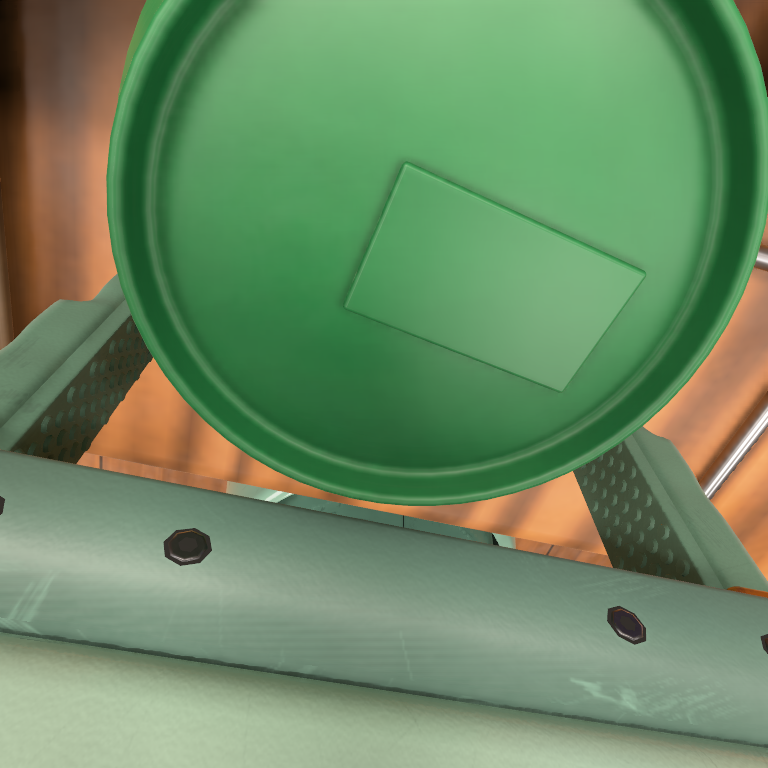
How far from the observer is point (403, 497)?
0.061 m

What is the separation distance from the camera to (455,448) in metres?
0.061

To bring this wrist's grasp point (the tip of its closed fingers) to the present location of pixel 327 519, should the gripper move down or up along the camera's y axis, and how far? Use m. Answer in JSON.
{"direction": "down", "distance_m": 0.026}

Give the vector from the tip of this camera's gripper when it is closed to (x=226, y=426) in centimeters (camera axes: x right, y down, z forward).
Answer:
(-1.5, 1.4, -9.6)

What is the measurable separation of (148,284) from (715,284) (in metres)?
0.051

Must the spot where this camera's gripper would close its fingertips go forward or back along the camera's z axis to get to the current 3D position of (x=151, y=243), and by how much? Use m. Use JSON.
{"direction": "back", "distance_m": 0.103}

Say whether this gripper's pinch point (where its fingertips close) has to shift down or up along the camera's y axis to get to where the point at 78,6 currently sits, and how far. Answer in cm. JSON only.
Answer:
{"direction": "up", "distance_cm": 8.4}

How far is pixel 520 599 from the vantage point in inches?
2.49

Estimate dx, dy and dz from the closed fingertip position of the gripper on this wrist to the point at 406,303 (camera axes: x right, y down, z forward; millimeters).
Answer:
(3, 3, -102)

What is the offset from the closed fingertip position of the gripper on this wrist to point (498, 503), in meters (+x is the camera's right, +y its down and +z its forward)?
(0.048, 0.059, 0.074)

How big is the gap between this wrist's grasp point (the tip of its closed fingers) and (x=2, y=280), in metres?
0.113

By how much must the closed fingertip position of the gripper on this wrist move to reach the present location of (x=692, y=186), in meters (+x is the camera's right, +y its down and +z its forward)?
(0.027, -0.007, -0.106)

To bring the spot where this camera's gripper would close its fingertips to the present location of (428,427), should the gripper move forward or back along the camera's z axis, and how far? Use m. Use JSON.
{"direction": "back", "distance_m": 0.093}

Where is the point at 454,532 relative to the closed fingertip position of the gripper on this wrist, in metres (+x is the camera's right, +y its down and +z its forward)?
(0.066, 0.147, 0.355)

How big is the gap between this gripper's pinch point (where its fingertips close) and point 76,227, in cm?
9.9

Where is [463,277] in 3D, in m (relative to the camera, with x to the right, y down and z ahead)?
(0.007, -0.010, 0.049)

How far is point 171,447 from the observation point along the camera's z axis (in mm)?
210

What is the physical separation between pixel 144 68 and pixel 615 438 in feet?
0.172

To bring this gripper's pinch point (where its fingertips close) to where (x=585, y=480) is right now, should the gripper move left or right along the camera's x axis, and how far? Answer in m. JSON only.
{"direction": "right", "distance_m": 0.052}

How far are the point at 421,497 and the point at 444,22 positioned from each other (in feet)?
0.145
